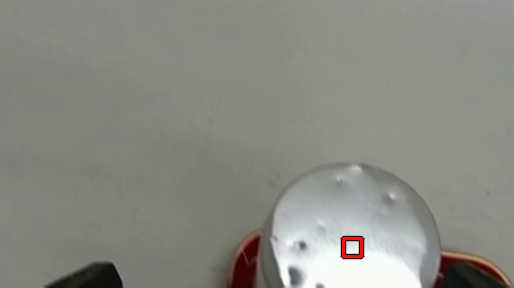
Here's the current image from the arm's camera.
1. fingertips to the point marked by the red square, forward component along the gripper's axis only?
Something like 21 mm.
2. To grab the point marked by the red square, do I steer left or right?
Hmm, right.
